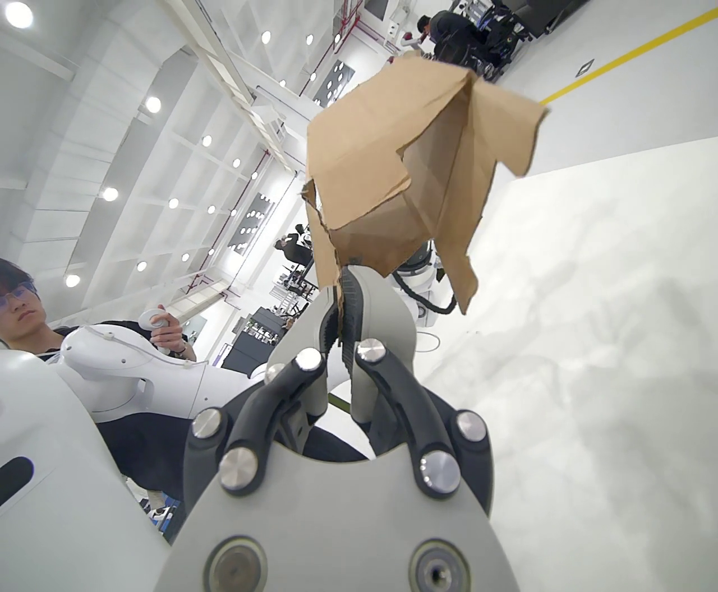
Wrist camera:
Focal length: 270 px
(1) Give me the depth of the spot at pixel (x=236, y=56). No need to be exact.
Solution: 13 ft
(2) Can you measure the spot at pixel (x=236, y=56) to the spot at pixel (x=86, y=273)? No need to be exact.
Solution: 12 ft
(3) What is the distance between the camera and the spot at pixel (x=195, y=35)? No need to be exact.
Solution: 10 ft
(4) Tell me: the spot at pixel (x=505, y=340) or the spot at pixel (x=109, y=530), which is nearer the camera?
Solution: the spot at pixel (x=109, y=530)
(5) distance from the spot at pixel (x=195, y=35) to the spot at pixel (x=505, y=340)? No need to be exact.
Solution: 15 ft
(6) From the camera, how far is the spot at pixel (x=86, y=273)? No need to be exact.
Solution: 11 ft
(7) Identify whichever of the spot at pixel (x=639, y=347) and the spot at pixel (x=266, y=65) lies farther from the camera.
Solution: the spot at pixel (x=266, y=65)
